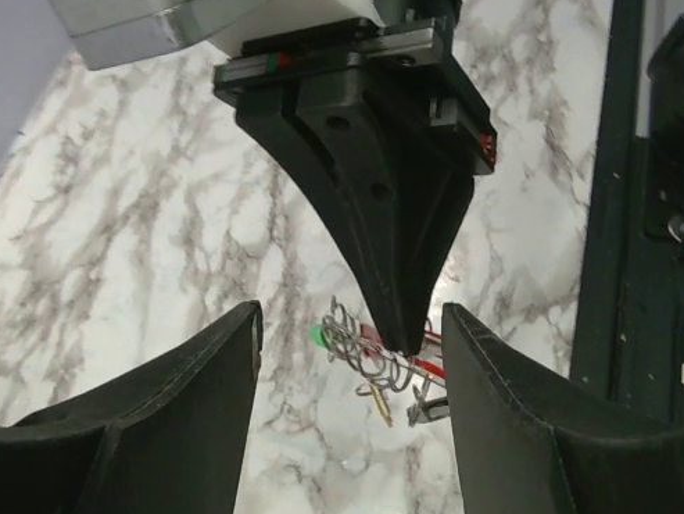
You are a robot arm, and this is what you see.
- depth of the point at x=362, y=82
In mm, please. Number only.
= 158
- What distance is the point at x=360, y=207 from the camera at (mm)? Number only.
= 198
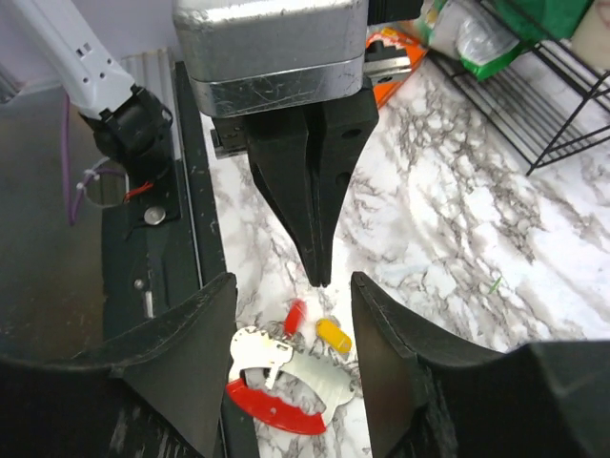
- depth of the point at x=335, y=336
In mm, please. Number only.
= 433
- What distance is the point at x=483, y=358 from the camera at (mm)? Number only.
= 65
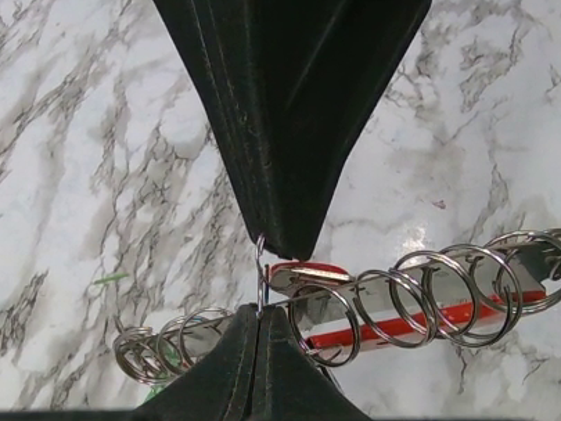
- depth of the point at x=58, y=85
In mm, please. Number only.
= 531
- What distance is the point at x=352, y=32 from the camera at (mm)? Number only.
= 139
